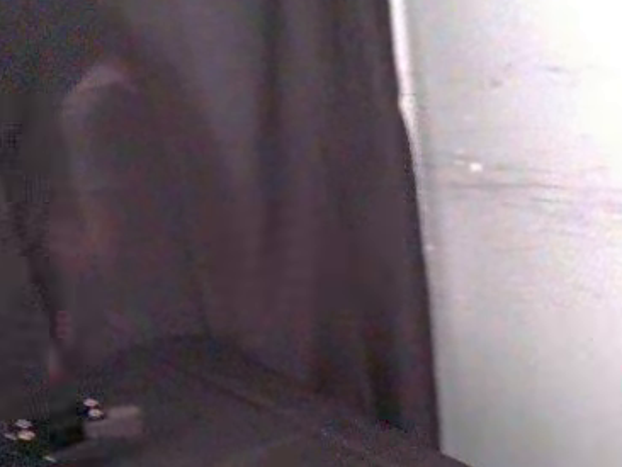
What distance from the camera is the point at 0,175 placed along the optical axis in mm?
756

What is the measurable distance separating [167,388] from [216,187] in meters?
0.27

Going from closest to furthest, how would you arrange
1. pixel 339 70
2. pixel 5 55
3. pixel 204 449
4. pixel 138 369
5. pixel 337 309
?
pixel 204 449
pixel 5 55
pixel 138 369
pixel 339 70
pixel 337 309

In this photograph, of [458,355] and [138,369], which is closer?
[138,369]

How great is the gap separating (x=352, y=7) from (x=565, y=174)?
0.33m

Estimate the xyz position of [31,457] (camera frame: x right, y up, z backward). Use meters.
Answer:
(-0.166, -0.133, -0.388)

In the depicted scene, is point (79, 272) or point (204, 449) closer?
point (204, 449)

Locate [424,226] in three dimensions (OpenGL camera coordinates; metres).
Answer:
(0.153, 0.008, -0.907)

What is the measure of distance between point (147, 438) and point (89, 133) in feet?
1.21

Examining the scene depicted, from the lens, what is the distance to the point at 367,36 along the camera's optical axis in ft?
2.77

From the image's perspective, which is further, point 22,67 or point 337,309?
point 337,309

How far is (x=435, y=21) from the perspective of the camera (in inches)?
32.43

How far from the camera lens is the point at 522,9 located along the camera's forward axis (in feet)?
2.39

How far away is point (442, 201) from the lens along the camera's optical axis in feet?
2.90

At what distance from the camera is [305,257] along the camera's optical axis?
0.91m

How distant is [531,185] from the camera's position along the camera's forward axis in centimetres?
77.0

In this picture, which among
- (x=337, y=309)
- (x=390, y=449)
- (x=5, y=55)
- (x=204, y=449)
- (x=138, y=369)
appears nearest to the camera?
(x=390, y=449)

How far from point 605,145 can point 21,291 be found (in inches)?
26.45

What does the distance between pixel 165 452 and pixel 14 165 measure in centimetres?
37.7

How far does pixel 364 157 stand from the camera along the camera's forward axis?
874mm

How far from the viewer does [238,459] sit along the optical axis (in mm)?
576

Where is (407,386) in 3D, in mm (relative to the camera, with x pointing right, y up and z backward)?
(135, -216, -930)

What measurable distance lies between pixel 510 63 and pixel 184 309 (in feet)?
1.66
